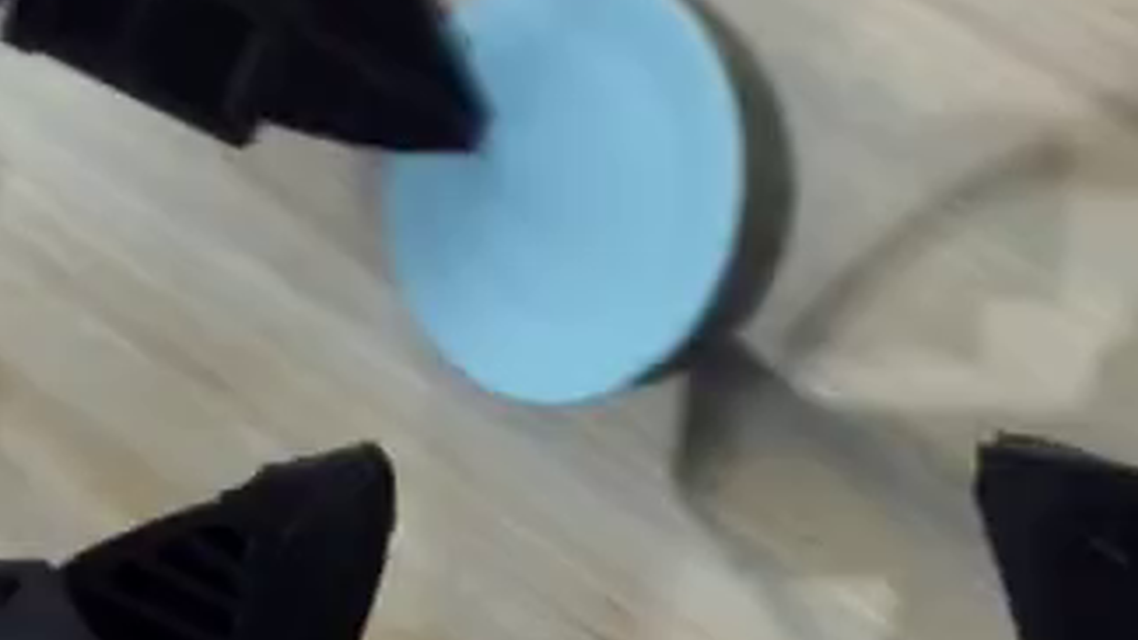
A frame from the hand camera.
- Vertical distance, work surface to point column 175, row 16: 0.09 metres
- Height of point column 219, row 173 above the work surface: 0.00 metres
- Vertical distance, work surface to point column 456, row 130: 0.02 metres
